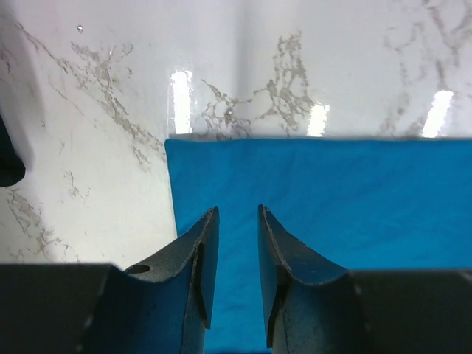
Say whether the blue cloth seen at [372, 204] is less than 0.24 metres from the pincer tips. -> yep
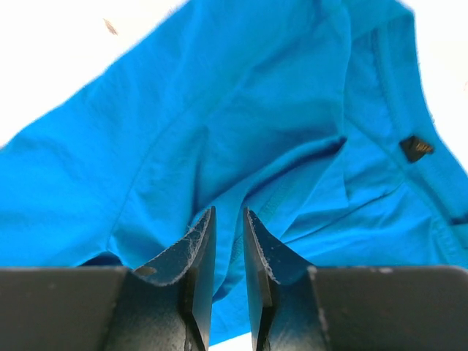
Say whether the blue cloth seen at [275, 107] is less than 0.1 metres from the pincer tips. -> yep
